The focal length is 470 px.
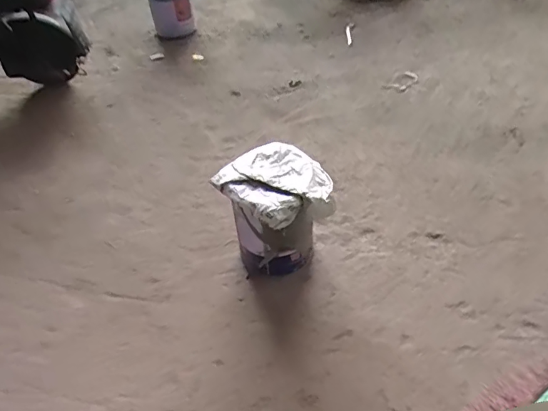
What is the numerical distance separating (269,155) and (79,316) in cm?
79.0

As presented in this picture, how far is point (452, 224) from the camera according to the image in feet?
5.550

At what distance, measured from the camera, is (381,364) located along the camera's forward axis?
1292 millimetres

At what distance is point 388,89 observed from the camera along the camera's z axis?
2.487 metres

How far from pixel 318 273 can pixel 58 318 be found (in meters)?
0.850

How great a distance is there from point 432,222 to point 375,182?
12.40 inches

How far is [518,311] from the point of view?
1.409 meters

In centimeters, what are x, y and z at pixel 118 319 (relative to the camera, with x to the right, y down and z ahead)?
(-47.3, 34.7, 143.5)

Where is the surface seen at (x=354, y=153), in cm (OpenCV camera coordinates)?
(34.5, -22.4, 202.3)

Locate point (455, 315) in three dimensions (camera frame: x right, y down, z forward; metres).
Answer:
(0.539, 0.327, 1.404)

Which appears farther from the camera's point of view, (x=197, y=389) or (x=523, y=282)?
(x=523, y=282)

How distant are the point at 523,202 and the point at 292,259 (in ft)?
3.094

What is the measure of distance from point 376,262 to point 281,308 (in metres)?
0.364

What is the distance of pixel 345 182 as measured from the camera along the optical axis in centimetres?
189.3

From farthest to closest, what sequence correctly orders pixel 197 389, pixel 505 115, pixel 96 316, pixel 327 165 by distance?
1. pixel 505 115
2. pixel 327 165
3. pixel 96 316
4. pixel 197 389

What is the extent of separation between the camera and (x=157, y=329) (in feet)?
4.439

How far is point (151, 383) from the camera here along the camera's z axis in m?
1.312

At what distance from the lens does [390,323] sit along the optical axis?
54.58 inches

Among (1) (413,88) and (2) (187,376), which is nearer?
(2) (187,376)

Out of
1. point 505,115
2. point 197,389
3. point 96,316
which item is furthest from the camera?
point 505,115

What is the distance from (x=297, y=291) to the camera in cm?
149.3

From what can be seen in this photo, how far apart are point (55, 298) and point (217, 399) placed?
69.6 cm

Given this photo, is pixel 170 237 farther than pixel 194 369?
Yes
